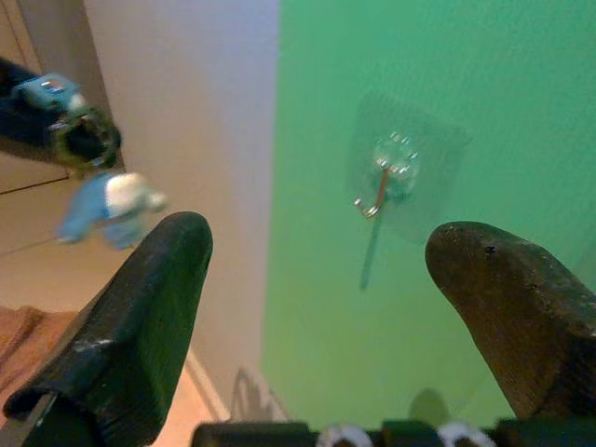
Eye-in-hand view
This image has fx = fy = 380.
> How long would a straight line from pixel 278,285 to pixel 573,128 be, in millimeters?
The distance of pixel 278,285 from pixel 573,128 is about 243 mm.
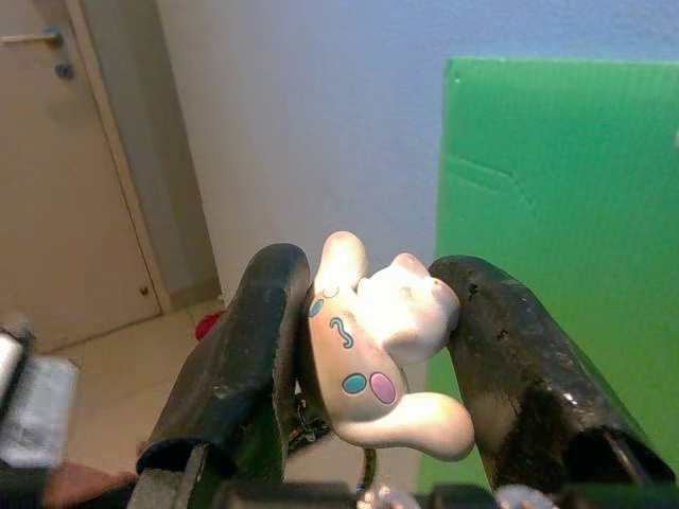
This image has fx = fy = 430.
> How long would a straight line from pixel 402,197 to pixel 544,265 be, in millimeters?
The distance of pixel 402,197 from pixel 544,265 is about 100 mm.
